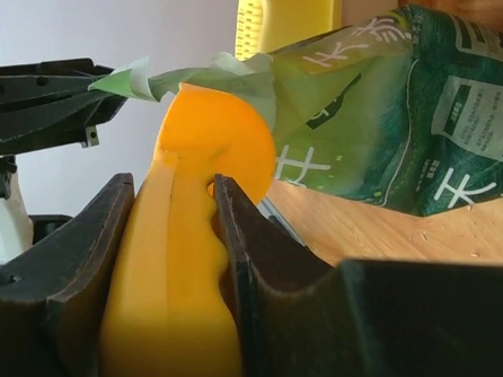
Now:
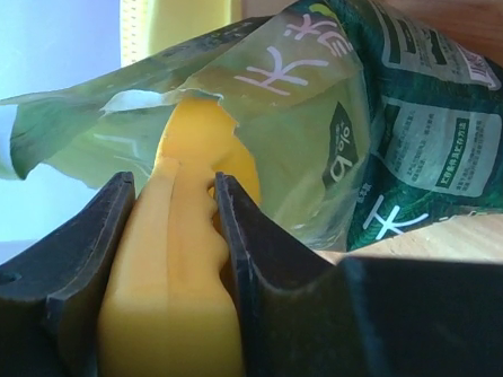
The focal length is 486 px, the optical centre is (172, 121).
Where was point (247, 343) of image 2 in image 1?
on the gripper
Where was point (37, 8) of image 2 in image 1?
[162, 38]
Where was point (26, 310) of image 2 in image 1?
on the gripper
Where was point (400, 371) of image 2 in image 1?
on the gripper
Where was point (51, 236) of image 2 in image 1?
on the gripper
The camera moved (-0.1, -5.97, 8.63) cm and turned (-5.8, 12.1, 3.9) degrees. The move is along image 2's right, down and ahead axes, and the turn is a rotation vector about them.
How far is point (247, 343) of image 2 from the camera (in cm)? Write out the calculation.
Same point in image 1: it moves with the camera, so can't triangulate
Depth by eye ≈ 6.6 cm
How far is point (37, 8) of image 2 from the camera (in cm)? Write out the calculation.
Same point in image 1: (162, 38)
Lens distortion: small
Corrected for the turn = (162, 38) rotated by (5.8, -12.1, -3.9) degrees = (48, -12)
Disparity in y = -12 - 8 = -20 px
Pixels from centre = -12 - 121 = -133 px
Depth = (focal length × move down - pixels from centre × move ahead) / disparity = (486 × (-5.97) - (-133) × 8.63) / (-20) = (-2901.42 - (-1147.79)) / (-20) = -1753.63 / (-20) = 87.7 cm
